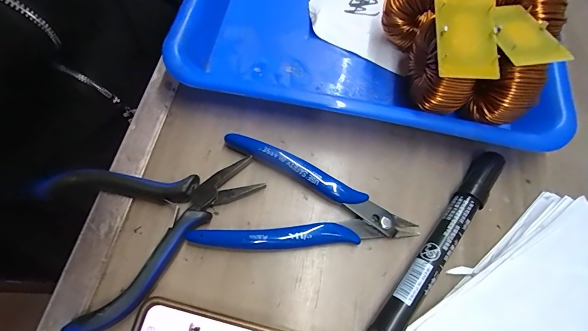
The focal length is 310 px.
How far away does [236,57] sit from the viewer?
222 millimetres

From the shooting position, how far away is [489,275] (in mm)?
166

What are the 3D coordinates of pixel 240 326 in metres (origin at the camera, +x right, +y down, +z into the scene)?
(-0.026, 0.078, 0.150)

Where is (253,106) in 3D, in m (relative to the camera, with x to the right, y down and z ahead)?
(-0.027, -0.039, 0.204)

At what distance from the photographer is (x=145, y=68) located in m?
0.346

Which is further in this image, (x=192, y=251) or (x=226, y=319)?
(x=192, y=251)

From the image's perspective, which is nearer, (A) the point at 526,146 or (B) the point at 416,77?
(A) the point at 526,146

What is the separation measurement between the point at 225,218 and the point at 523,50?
0.183 m

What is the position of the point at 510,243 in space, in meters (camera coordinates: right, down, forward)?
(0.121, 0.044, 0.178)

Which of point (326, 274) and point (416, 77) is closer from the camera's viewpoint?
point (326, 274)

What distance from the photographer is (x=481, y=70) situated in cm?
15.8

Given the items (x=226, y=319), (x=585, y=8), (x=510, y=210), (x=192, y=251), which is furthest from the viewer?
(x=585, y=8)

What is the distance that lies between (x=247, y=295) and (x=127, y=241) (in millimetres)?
74

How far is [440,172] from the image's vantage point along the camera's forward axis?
0.202m

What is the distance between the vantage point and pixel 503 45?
0.537 feet

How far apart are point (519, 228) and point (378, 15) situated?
6.94 inches

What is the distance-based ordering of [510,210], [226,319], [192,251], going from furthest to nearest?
[510,210]
[192,251]
[226,319]

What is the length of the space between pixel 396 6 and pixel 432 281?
0.166 m

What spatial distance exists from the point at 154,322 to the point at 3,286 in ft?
0.858

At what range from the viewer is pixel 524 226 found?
185mm

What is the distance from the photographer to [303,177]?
183mm

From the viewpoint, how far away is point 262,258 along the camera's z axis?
17.4 centimetres

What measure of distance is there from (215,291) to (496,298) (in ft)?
0.480
